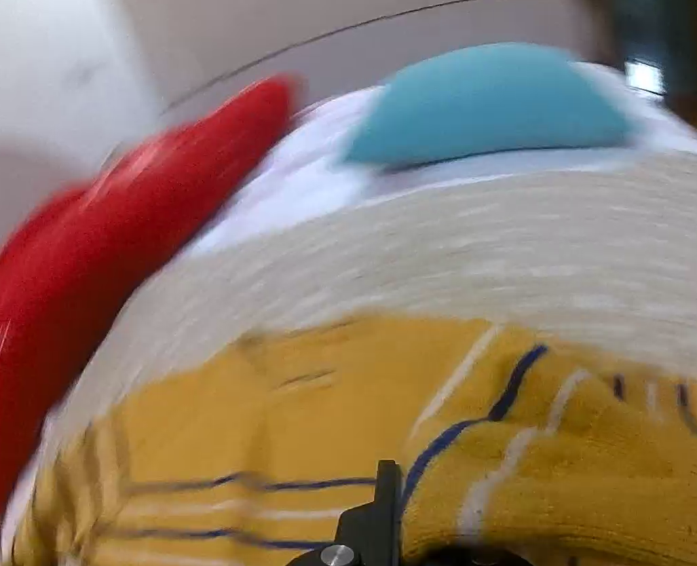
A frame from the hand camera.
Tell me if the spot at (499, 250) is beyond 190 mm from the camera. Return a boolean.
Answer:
True
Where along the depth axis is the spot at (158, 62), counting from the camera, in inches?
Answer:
Its depth is about 73.0 in.
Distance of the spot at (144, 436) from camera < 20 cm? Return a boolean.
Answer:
False
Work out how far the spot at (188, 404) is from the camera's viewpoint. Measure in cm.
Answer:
36.6 cm, roughly.
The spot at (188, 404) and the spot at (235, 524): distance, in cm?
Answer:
15.1 cm
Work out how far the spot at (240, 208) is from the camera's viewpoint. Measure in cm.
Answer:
That's 72.7 cm.
